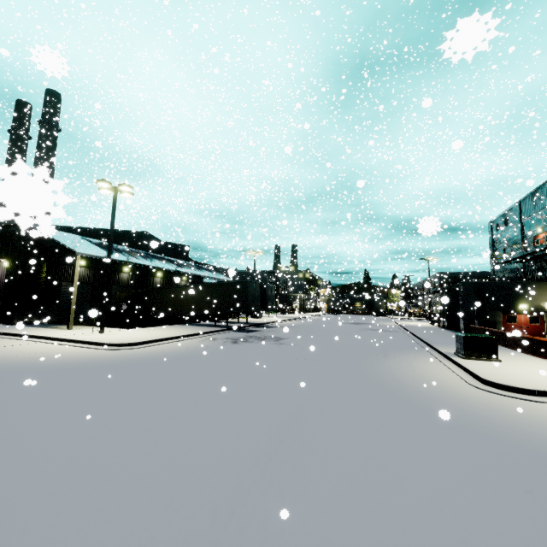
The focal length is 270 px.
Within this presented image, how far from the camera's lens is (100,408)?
6.39 meters

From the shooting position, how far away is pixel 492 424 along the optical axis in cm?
620

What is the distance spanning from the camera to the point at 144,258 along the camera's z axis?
92.6 feet

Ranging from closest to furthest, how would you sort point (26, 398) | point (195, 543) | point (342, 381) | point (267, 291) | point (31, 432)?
point (195, 543) < point (31, 432) < point (26, 398) < point (342, 381) < point (267, 291)

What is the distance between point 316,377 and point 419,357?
24.9 feet

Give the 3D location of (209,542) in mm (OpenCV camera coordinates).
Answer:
(-677, 2858, 2908)

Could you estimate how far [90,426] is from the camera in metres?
5.46

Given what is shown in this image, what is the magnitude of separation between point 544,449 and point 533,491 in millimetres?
1835

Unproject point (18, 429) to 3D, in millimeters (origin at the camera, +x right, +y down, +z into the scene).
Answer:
(-4875, 2981, 5227)

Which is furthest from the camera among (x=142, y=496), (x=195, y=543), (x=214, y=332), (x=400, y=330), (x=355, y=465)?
(x=400, y=330)

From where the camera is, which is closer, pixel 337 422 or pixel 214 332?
pixel 337 422

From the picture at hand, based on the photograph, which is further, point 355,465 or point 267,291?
point 267,291

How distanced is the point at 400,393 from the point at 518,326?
2369cm

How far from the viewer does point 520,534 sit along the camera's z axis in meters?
3.15

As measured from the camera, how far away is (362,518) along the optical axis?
3307mm

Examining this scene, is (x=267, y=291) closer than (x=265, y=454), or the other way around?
(x=265, y=454)

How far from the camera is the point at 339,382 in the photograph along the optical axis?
9164 millimetres

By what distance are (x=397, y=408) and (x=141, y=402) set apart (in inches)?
254

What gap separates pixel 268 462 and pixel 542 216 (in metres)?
36.8

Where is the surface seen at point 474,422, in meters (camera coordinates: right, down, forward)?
(4.61, 3.41, 6.26)

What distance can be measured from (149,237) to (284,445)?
33393 millimetres

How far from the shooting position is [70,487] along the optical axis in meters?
3.68

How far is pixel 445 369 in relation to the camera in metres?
11.6
